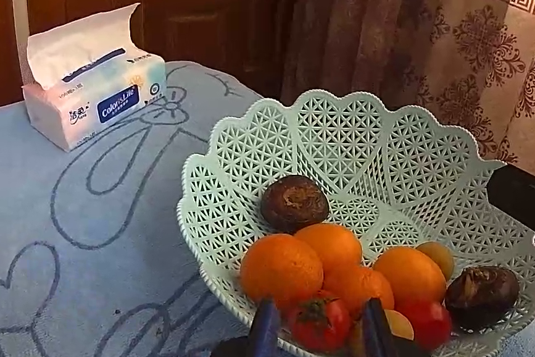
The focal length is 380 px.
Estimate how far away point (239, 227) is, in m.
0.227
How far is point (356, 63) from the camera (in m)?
0.764
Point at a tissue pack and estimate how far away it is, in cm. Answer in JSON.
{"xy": [95, 96], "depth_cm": 28.0}
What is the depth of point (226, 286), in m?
0.170
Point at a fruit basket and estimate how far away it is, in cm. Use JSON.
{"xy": [355, 139], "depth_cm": 29.1}
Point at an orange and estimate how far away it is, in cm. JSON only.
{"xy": [282, 269], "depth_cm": 16.7}
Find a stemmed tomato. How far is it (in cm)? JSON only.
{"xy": [319, 323], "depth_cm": 14.8}
